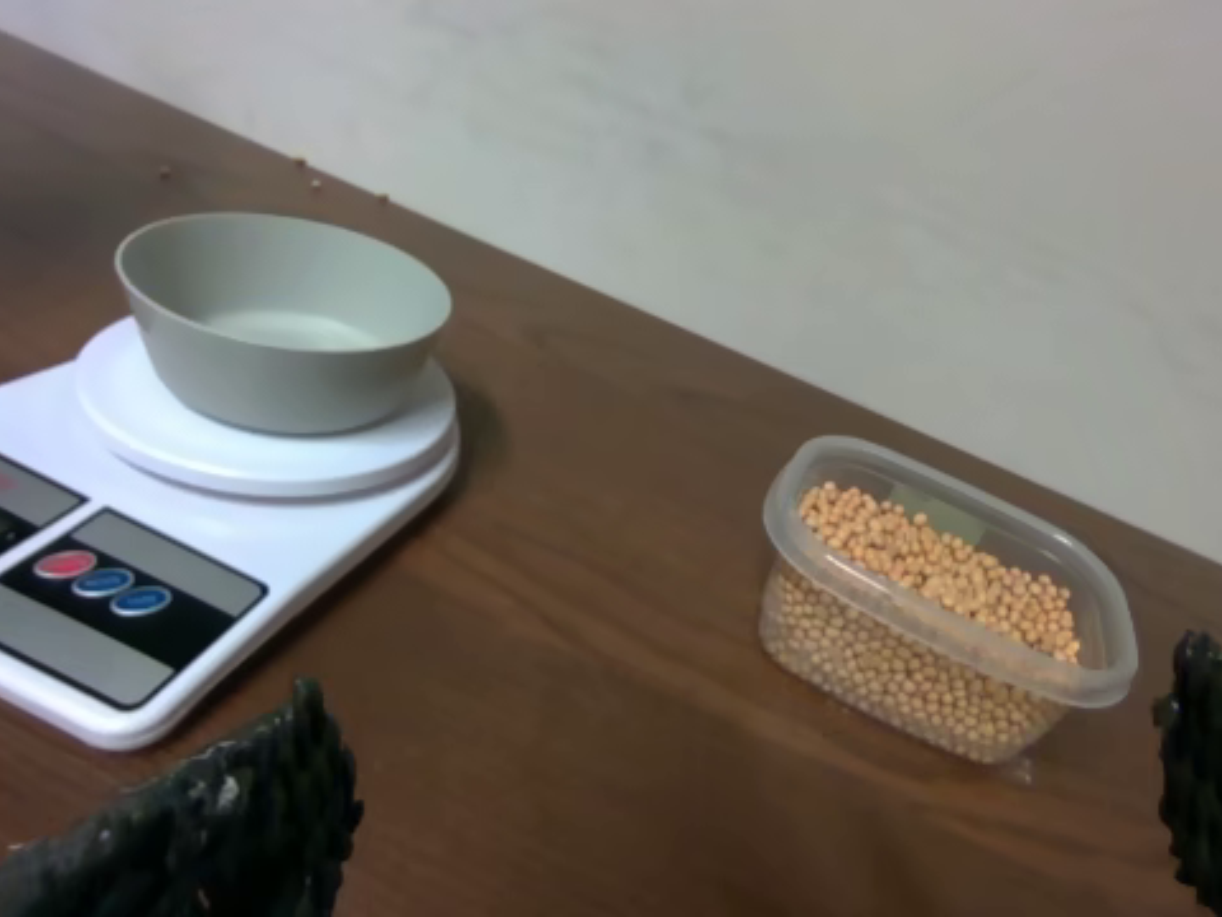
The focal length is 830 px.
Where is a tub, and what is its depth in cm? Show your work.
Location: (948, 676)
Edges: (767, 528), (1123, 697)
Apparent span = √((1123 - 767)² + (697 - 528)²) = 394 px
Real span ≈ 14.5 cm
Depth = focal length × real span / apparent span = 830 × 14.5 / 394 = 30.5 cm
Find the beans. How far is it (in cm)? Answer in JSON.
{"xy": [948, 574], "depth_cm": 36.6}
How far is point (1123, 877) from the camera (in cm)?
32.4
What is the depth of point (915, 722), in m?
0.34
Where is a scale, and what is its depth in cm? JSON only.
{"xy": [169, 635], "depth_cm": 25.3}
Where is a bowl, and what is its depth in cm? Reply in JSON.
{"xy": [283, 312], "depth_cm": 37.5}
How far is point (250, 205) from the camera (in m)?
0.56
